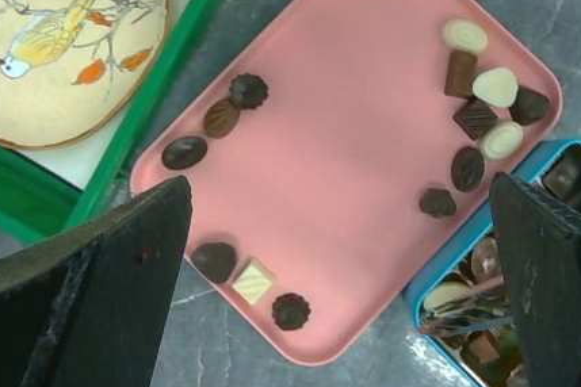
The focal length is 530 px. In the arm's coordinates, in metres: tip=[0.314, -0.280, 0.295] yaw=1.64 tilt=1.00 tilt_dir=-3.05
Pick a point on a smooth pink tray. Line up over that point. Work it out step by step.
Smooth pink tray: pixel (320, 175)
Where the gripper would land: (354, 183)
Error right in the picture ≈ -0.028 m
Error up in the picture ≈ 0.007 m
Picture right, in the arm's axes = (cos(yaw), sin(yaw)) = (cos(1.64), sin(1.64)) = (-0.069, 0.998)
Picture up, in the arm's axes = (-sin(yaw), cos(yaw)) = (-0.998, -0.069)
Move = error right × picture right + error up × picture up = -0.028 × (-0.069, 0.998) + 0.007 × (-0.998, -0.069) = (-0.005, -0.028) m
New position = tip + move = (0.314, -0.280) + (-0.005, -0.028) = (0.309, -0.308) m
Distance to move = √((-0.005)² + (-0.028)²) = 0.028 m
Lined up to begin with (within 0.02 m)? 0.028 ≥ 0.02, so no
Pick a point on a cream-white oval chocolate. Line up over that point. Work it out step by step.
Cream-white oval chocolate: pixel (462, 35)
Where the gripper would land: (354, 183)
Error right in the picture ≈ 0.087 m
Error up in the picture ≈ 0.117 m
Picture right, in the arm's axes = (cos(yaw), sin(yaw)) = (cos(1.64), sin(1.64)) = (-0.069, 0.998)
Picture up, in the arm's axes = (-sin(yaw), cos(yaw)) = (-0.998, -0.069)
Move = error right × picture right + error up × picture up = 0.087 × (-0.069, 0.998) + 0.117 × (-0.998, -0.069) = (-0.123, 0.079) m
New position = tip + move = (0.314, -0.280) + (-0.123, 0.079) = (0.191, -0.201) m
Distance to move = √((-0.123)² + 0.079²) = 0.146 m
Lined up to begin with (within 0.02 m)? 0.146 ≥ 0.02, so no
